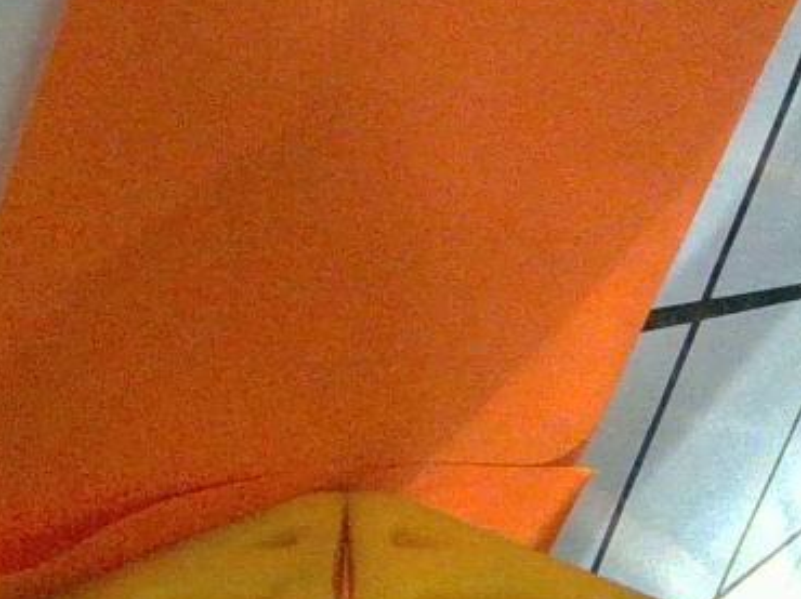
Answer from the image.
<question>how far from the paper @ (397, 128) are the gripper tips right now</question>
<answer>4.7 cm, roughly.</answer>
